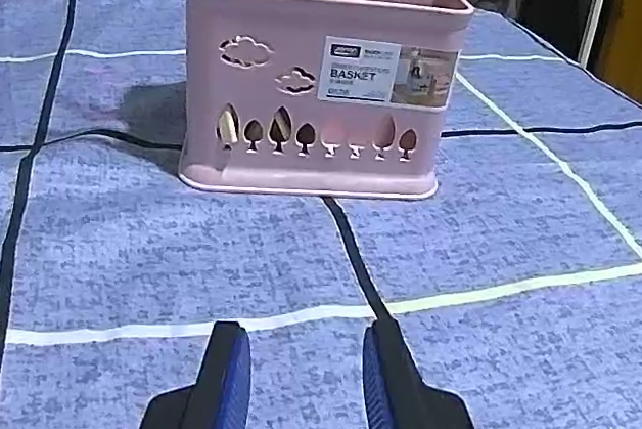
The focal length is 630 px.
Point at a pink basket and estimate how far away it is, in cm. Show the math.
Location: (310, 95)
Opposite edges: (186, 47), (457, 58)
Apparent size = sqrt((457 - 186)**2 + (58 - 47)**2) = 271 px
Actual size ~ 13.8 cm
Depth = focal length * actual size / apparent size = 630 * 13.8 / 271 = 32.1 cm
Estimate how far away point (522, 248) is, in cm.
31.8
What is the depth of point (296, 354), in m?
0.24
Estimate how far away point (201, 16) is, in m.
0.29
